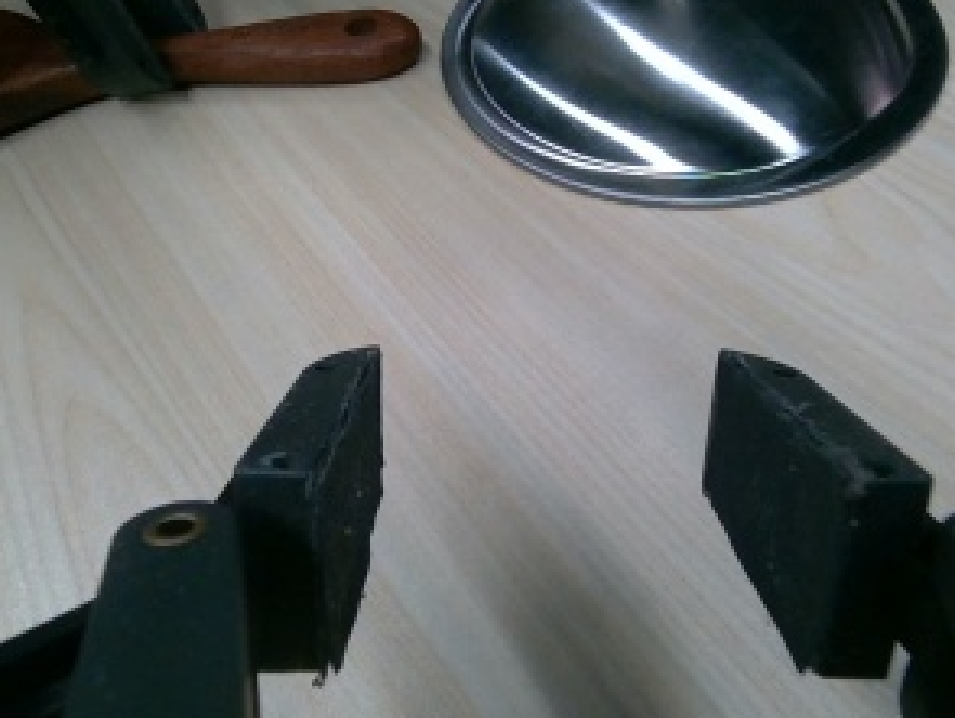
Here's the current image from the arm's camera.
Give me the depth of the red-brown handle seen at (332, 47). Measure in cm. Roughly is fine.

22 centimetres

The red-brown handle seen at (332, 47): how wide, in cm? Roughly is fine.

2 centimetres

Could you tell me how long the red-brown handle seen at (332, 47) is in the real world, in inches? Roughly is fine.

3 inches

